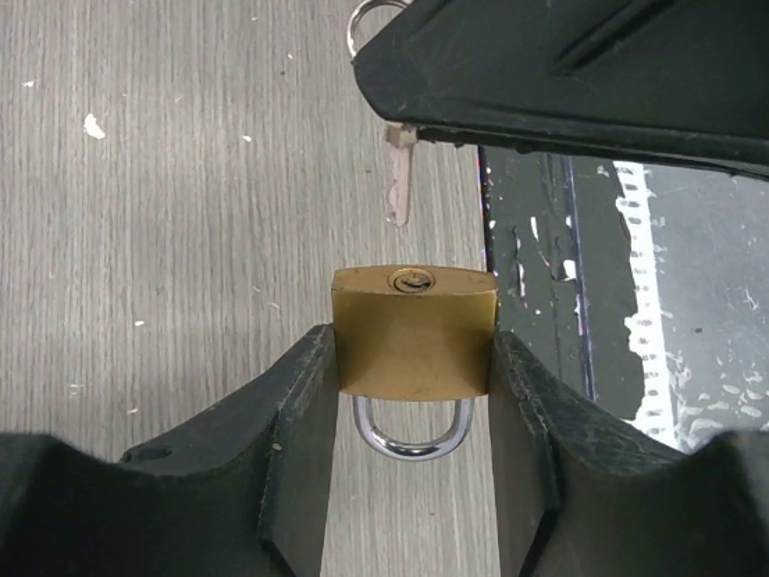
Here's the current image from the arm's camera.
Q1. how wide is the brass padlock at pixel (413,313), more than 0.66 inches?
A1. Yes

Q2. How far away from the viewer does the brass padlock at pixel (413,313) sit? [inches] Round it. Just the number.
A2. 5

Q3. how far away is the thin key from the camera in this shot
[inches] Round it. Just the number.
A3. 4

